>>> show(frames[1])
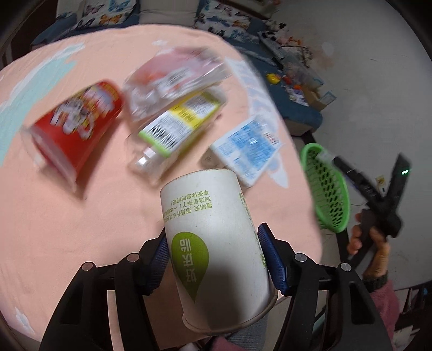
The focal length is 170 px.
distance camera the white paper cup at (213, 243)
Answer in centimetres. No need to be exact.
8 centimeters
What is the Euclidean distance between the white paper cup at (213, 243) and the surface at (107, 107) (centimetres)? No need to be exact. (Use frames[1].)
17 centimeters
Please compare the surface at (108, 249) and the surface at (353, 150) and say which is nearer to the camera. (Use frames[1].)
the surface at (108, 249)
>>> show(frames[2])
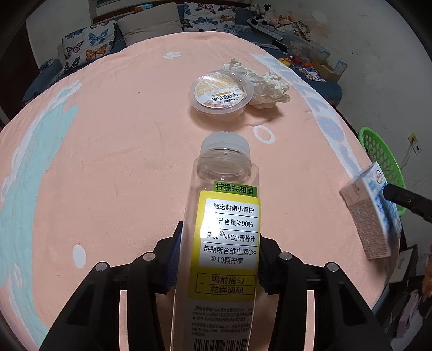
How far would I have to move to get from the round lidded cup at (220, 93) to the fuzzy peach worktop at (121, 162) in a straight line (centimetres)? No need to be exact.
12 centimeters
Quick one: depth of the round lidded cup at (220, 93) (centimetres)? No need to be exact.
15 centimeters
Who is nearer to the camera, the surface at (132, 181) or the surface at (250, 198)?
the surface at (250, 198)
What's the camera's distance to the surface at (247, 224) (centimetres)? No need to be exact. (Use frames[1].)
9 centimeters
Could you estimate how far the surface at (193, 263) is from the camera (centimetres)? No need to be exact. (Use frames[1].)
8 centimeters
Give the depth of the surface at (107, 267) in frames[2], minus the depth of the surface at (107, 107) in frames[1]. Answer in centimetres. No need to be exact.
-7 centimeters
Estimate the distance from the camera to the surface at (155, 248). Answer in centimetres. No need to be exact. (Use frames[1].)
9 centimeters
